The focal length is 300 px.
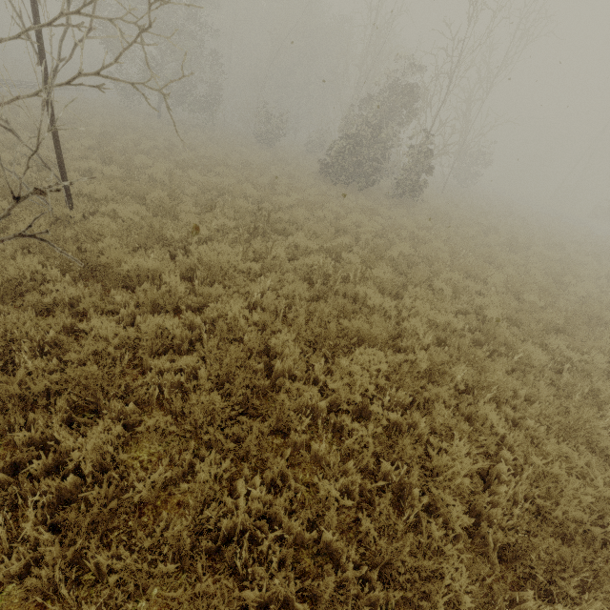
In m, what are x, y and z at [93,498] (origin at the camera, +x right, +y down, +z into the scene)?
(-1.97, 1.80, 2.85)

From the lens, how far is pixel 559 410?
4652 millimetres

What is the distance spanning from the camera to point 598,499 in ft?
11.5

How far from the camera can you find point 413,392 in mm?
4617

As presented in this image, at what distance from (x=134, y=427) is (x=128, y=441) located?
0.15 m

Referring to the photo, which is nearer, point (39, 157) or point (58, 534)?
point (58, 534)

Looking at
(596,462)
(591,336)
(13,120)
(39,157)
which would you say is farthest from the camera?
(13,120)

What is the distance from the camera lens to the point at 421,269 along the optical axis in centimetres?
887

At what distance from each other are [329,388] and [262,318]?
1.65 m

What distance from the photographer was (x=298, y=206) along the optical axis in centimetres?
1156

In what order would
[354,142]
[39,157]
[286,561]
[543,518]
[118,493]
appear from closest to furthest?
[286,561] → [118,493] → [543,518] → [39,157] → [354,142]

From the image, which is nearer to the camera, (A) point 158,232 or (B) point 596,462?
(B) point 596,462

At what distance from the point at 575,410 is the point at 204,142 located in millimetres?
23788

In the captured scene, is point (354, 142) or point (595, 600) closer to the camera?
point (595, 600)

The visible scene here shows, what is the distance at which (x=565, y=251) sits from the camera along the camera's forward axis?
1593 cm

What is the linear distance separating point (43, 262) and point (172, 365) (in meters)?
3.38

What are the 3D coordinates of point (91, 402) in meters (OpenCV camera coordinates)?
(-2.44, 1.12, 3.49)

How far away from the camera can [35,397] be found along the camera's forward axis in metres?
3.25

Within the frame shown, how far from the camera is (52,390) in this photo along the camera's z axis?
335cm

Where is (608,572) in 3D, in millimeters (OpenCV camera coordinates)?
(2729, 2404, 2742)

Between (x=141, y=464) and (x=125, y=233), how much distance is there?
17.4 ft
